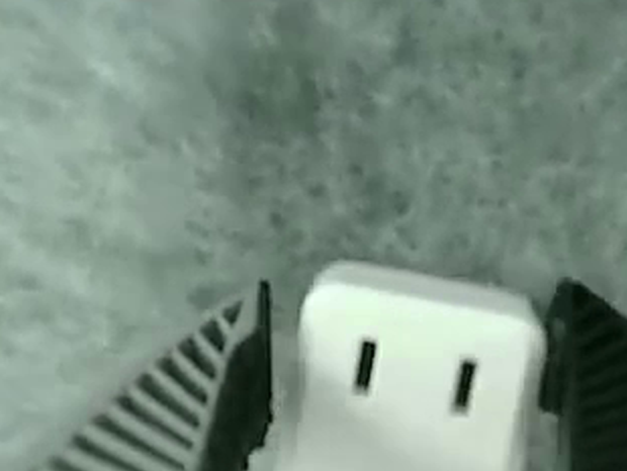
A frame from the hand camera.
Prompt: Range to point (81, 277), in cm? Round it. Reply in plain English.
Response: From where the picture was taken, point (81, 277) is about 13 centimetres away.

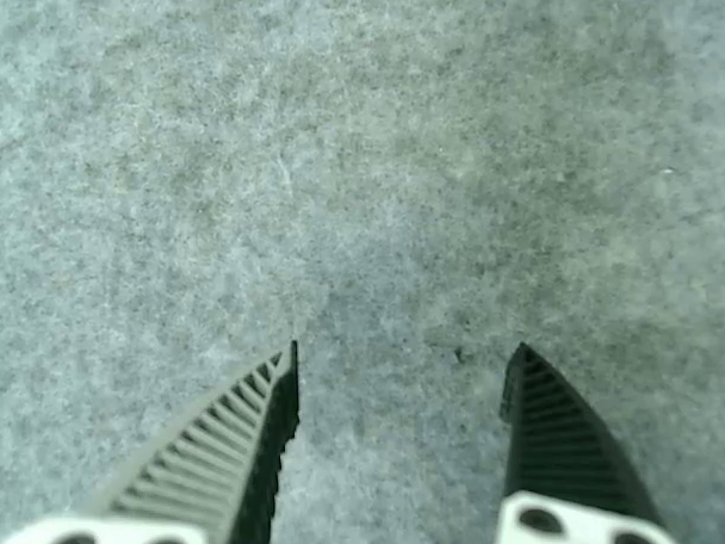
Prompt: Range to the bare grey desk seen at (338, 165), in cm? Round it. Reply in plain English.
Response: From where the picture was taken, the bare grey desk seen at (338, 165) is about 15 centimetres away.

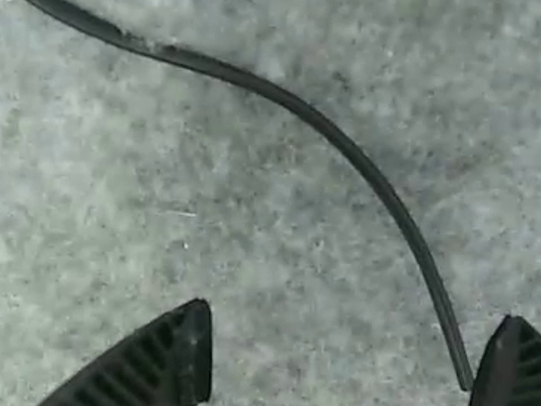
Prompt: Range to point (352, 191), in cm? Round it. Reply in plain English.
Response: From where the picture was taken, point (352, 191) is about 14 centimetres away.

